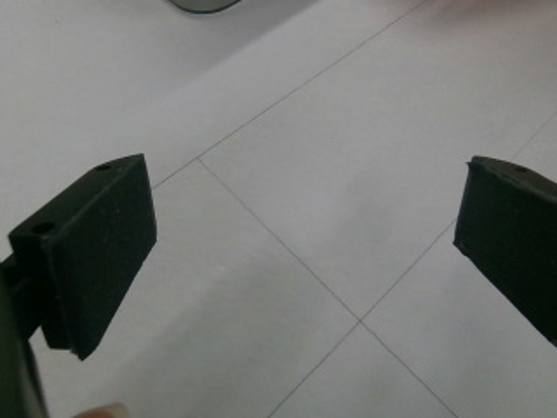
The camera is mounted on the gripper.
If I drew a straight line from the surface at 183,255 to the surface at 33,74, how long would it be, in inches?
Around 5.0 in, point to point.
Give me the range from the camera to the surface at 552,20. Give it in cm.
Approximately 20.8 cm.
